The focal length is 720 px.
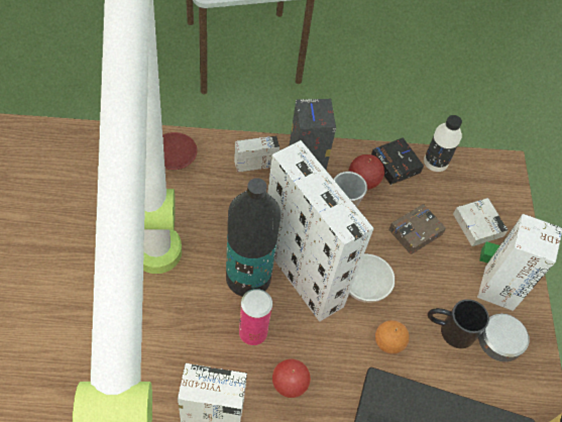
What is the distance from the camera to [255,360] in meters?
1.288

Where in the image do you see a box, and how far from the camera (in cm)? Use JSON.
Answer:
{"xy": [316, 230], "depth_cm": 116.1}

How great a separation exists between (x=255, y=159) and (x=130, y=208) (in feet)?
2.240

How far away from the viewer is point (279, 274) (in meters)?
1.387

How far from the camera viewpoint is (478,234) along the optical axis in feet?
4.731

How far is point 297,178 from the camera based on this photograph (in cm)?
115.3

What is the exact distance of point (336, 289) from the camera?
1.245m

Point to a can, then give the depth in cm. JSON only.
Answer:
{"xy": [254, 316], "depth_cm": 119.3}

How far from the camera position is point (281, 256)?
1360 mm

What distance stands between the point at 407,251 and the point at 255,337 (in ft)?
1.218

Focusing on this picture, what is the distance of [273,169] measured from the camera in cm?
119.7

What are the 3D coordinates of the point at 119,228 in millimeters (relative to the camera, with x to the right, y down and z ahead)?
(-184, 20, 809)

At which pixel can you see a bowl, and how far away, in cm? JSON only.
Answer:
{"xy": [179, 150], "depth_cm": 152.1}

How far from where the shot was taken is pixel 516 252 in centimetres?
124.0

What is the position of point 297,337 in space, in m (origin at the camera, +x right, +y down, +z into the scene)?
(0.030, 0.235, 1.319)

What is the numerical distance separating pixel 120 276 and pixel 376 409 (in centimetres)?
63.1
